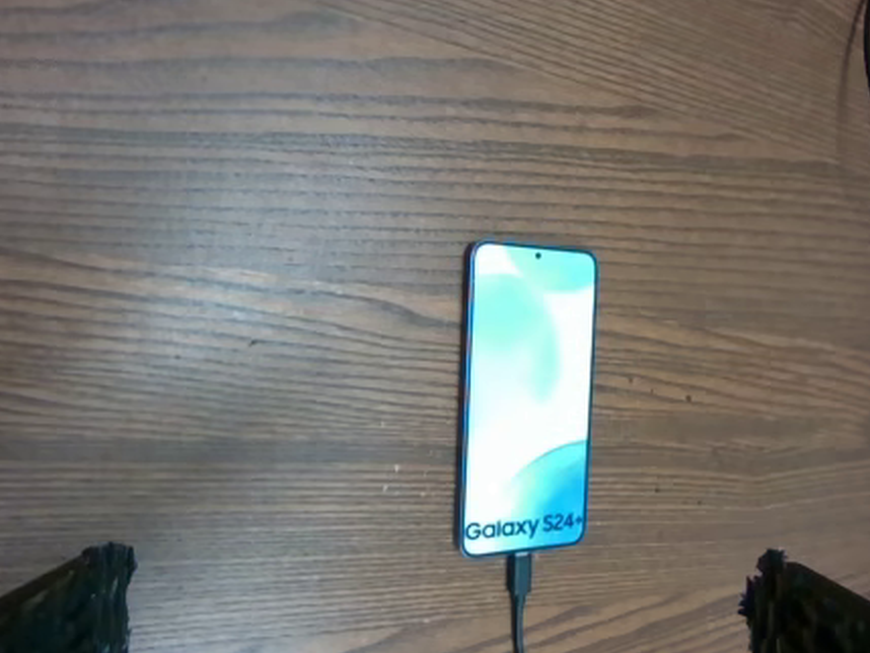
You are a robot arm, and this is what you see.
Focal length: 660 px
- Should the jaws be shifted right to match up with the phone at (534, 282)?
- Yes.
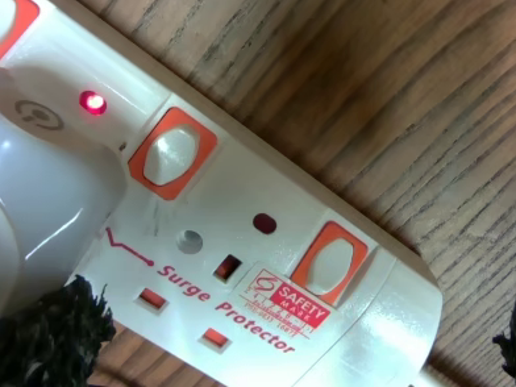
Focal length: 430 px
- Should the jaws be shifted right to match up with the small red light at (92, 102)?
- No.
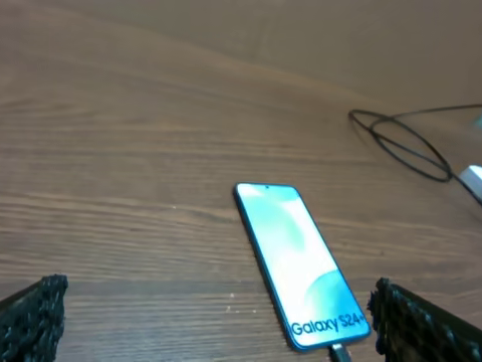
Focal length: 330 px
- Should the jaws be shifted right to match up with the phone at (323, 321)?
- Yes.
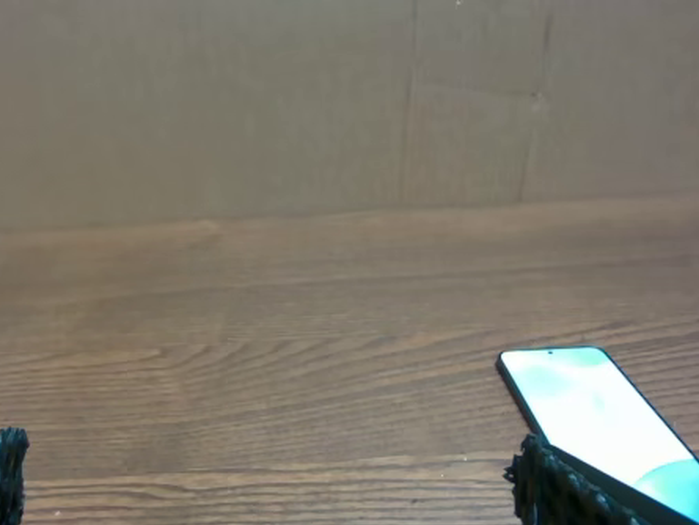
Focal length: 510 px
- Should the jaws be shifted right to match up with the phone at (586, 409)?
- Yes.
